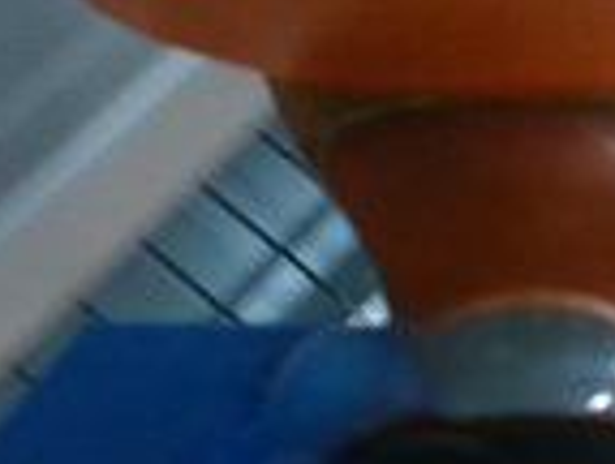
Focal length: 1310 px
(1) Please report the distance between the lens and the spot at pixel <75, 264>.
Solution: ~17.1cm
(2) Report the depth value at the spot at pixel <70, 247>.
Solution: ~16.9cm
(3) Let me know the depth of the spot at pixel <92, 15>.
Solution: ~17.3cm
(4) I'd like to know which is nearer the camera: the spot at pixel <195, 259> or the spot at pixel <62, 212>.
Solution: the spot at pixel <62, 212>
